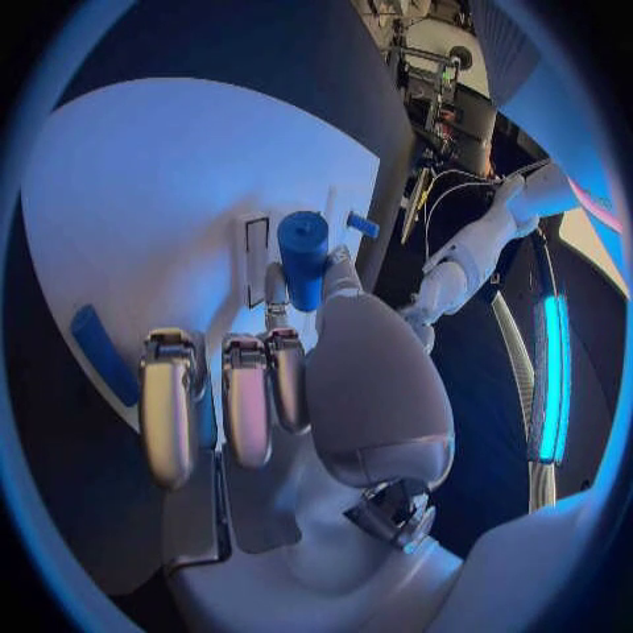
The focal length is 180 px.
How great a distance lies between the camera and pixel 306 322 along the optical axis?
0.838 ft

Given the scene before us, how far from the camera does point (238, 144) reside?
0.263 ft

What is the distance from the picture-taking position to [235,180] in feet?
0.297

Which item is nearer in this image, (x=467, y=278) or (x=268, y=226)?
(x=268, y=226)

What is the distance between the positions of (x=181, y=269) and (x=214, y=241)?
0.024 metres

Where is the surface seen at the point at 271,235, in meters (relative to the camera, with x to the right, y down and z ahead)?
(-0.029, -0.045, 0.118)

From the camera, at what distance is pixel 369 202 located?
0.955 ft

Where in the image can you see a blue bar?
[103,354]

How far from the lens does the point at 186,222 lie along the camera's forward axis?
0.077 m

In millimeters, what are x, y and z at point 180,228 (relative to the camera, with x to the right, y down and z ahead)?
(-71, -37, 76)

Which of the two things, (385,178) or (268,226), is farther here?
(385,178)

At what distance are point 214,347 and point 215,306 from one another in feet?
0.100

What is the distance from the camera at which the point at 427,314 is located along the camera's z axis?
1.034 ft

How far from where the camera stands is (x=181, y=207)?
7.1 centimetres

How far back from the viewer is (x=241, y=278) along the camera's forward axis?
0.128 meters

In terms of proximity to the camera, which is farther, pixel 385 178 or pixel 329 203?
pixel 385 178

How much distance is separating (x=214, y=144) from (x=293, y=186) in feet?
0.238

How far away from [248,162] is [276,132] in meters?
0.028
